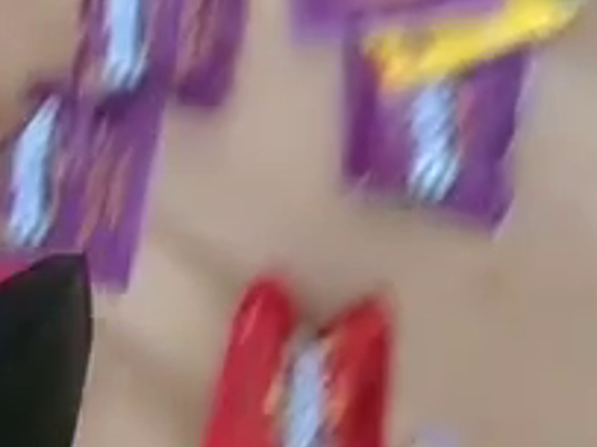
Looking through the camera, the spot at (10, 398) is about 82 millimetres away.
The nearer to the camera, of the spot at (48, 307) and the spot at (139, 274), is the spot at (48, 307).
The estimated depth of the spot at (498, 24) from the camera is 350 millimetres.
